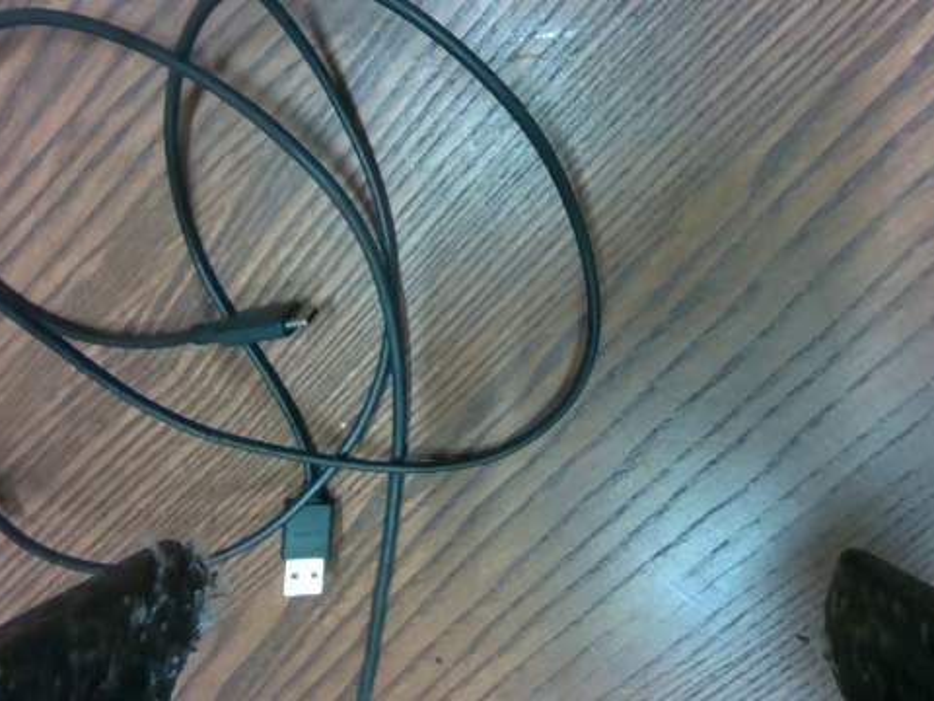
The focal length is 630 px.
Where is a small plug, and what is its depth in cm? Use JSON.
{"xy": [310, 526], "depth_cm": 20.1}
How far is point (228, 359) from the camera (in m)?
0.196
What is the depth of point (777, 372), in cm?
17.8
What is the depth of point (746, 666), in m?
0.204
